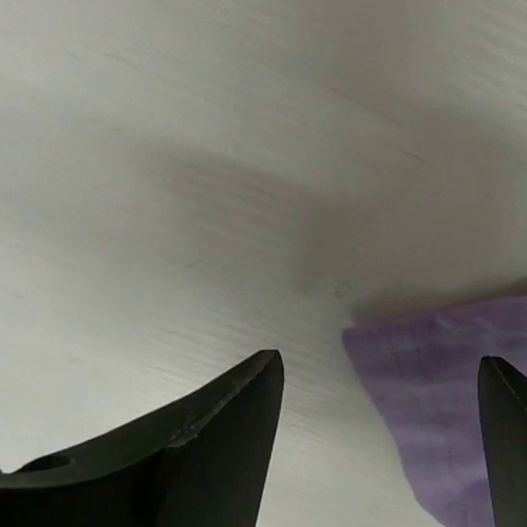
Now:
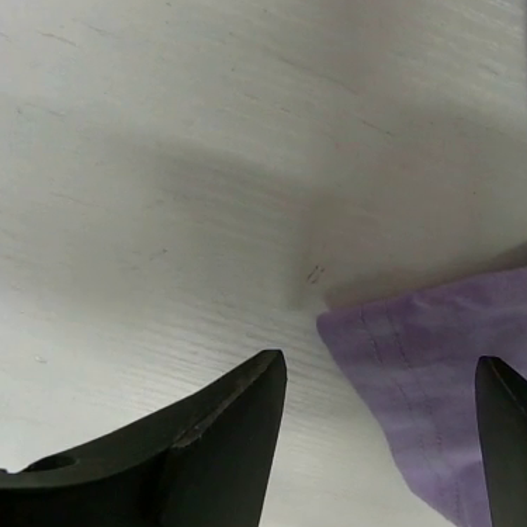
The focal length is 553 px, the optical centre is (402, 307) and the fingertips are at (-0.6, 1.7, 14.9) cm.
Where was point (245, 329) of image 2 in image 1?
[271, 339]
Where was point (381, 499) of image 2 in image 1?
[388, 510]
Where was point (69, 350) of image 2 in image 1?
[98, 352]
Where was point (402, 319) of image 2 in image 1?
[424, 337]
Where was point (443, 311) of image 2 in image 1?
[464, 331]
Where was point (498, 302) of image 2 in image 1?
[518, 325]
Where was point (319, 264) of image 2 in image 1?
[344, 279]
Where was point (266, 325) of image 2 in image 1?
[291, 336]
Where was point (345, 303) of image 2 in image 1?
[370, 319]
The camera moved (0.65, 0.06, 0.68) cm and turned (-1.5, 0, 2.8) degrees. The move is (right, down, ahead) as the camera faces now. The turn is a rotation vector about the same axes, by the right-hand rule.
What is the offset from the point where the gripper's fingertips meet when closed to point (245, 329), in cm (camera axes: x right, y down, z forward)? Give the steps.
Match in image 1: (271, 339)
Lens distortion: small
With the camera's turn undone = (271, 339) rotated by (1.5, 0, -2.8) degrees = (273, 331)
Parallax in x = 273 - 245 = 28 px
Pixels from centre = 273 - 402 = -129 px
Depth = (focal length * move right - pixels from centre * move ahead) / parallax = (553 * 0.65 - (-129) * 0.68) / 28 = (359.45 - (-87.72)) / 28 = 447.17 / 28 = 16.0 cm
Right of the camera = (x - centre x) * depth / focal length = (245 - 402) * 16.0 / 553 = -4.5 cm
Down from the camera = (y - centre y) * depth / focal length = (329 - 307) * 16.0 / 553 = 0.6 cm
From the fingertips = (right, down, depth) - fingertips = (-4.5, 0.6, 16.0) - (-0.6, 1.7, 14.9) = (-3.9, -1.1, 1.1) cm
Is that point where the fingertips would close? maybe
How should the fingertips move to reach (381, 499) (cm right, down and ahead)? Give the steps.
Match in image 1: (388, 510)
Lens distortion: small
With the camera's turn undone = (388, 510) rotated by (1.5, 0, -2.8) degrees = (398, 494)
Parallax in x = 398 - 381 = 17 px
Pixels from centre = 398 - 402 = -4 px
Depth = (focal length * move right - pixels from centre * move ahead) / parallax = (553 * 0.65 - (-4) * 0.68) / 17 = (359.45 - (-2.72)) / 17 = 362.17 / 17 = 21.3 cm
Right of the camera = (x - centre x) * depth / focal length = (381 - 402) * 21.3 / 553 = -0.8 cm
Down from the camera = (y - centre y) * depth / focal length = (499 - 307) * 21.3 / 553 = 7.4 cm
From the fingertips = (right, down, depth) - fingertips = (-0.8, 7.4, 21.3) - (-0.6, 1.7, 14.9) = (-0.2, 5.7, 6.4) cm
Is that point where the fingertips would close? no
